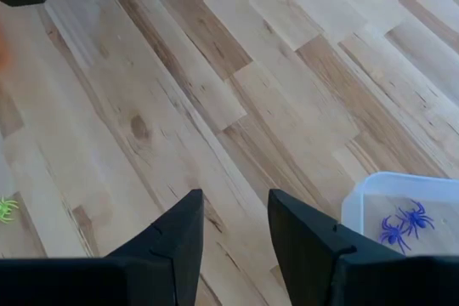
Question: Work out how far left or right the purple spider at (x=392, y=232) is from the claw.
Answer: right 0.158m

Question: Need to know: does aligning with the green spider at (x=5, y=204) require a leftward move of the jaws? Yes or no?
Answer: yes

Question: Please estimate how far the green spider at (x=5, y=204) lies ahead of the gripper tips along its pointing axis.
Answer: 0.175m

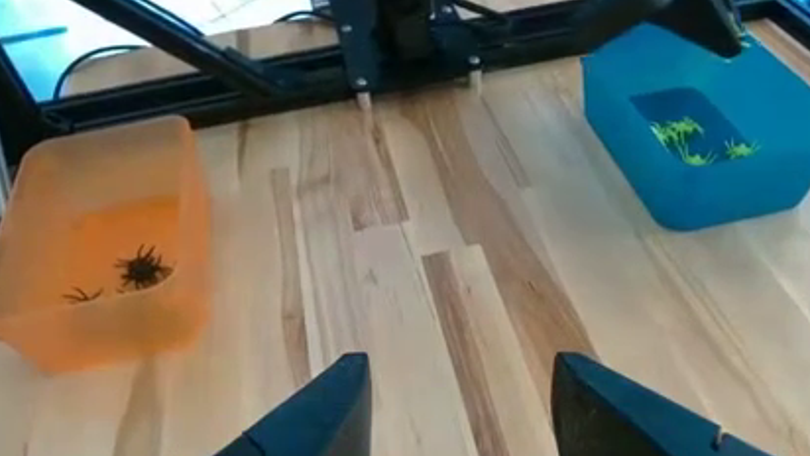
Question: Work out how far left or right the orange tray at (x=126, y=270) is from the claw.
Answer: left 0.227m

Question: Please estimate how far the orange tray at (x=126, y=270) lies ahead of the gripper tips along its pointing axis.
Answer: 0.348m

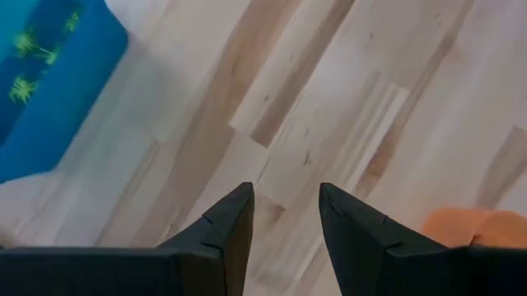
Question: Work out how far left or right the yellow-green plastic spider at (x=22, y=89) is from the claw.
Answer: left 0.255m

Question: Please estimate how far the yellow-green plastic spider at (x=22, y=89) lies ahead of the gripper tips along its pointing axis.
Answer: 0.173m

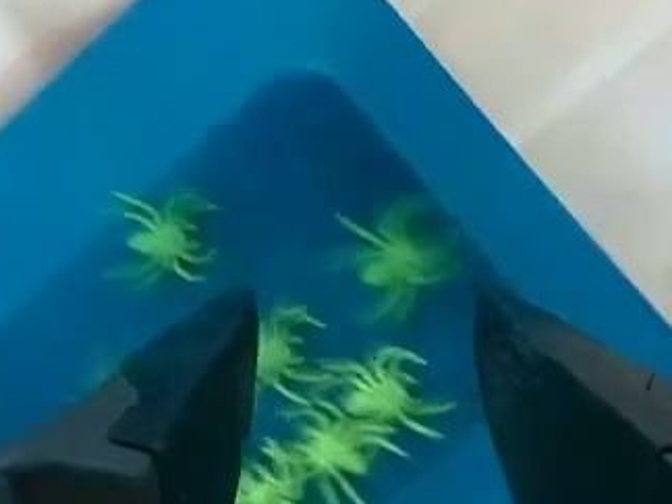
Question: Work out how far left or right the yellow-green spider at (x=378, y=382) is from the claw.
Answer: right 0.008m

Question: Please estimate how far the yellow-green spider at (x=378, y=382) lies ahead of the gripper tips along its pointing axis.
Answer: 0.055m

